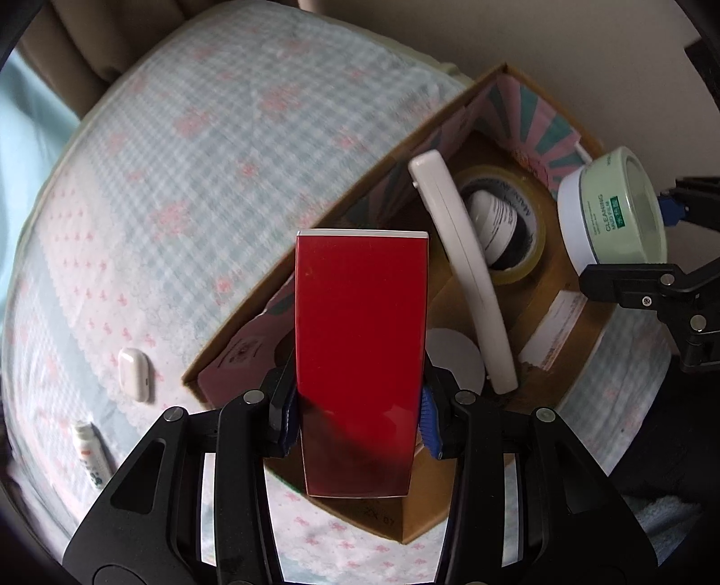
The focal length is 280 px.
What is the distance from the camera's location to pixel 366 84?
25.2 centimetres

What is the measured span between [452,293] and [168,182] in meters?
0.311

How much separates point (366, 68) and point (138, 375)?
1.373 feet

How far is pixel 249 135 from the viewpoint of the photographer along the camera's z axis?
0.799 feet

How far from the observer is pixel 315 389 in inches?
3.23

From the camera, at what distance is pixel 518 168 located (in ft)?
0.757

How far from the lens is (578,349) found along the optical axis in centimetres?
13.1

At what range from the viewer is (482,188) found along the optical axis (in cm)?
20.0

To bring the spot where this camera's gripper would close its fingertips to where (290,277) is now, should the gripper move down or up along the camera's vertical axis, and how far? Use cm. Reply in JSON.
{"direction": "up", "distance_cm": 3.4}

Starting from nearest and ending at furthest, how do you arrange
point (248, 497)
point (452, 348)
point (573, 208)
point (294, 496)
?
point (248, 497)
point (573, 208)
point (452, 348)
point (294, 496)

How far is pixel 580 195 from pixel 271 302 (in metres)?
0.162

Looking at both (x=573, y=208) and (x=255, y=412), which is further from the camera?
(x=573, y=208)

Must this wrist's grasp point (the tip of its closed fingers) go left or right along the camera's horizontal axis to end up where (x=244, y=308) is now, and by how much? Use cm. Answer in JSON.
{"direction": "left", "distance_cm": 5.8}

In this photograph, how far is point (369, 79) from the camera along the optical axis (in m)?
0.253

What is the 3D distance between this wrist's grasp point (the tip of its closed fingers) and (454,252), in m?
0.067

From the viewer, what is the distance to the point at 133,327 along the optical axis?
0.219 metres

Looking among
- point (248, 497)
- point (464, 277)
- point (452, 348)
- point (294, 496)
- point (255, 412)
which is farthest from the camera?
point (294, 496)

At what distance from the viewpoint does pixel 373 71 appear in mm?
254

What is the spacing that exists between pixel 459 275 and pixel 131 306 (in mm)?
311

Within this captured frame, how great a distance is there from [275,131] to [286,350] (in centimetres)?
21.0

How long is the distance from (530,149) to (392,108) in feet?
0.468

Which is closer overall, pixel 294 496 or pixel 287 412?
pixel 287 412

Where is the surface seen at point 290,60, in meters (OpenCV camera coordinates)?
(-0.085, -0.265, 0.258)

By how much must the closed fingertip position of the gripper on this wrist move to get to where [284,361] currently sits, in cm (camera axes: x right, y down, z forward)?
(-6.2, 3.6, 8.4)

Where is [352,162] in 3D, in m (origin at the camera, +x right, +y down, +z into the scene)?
(-0.007, -0.103, 0.238)

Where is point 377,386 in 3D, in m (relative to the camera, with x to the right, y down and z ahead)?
(0.006, 0.035, 0.082)

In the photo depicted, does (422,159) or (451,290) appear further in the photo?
(451,290)
